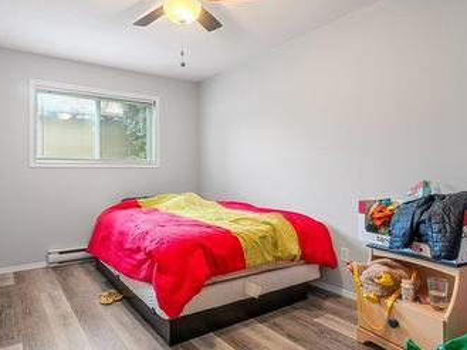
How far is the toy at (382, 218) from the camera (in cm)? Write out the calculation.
Edges: (382, 198), (382, 234)
Physical span ≈ 23.7 cm
Span in pixels = 234 - 198 = 36 px
Focal length ≈ 300 px
Distance = focal length * physical span / span in pixels = 300 * 23.7 / 36 = 197.5 cm
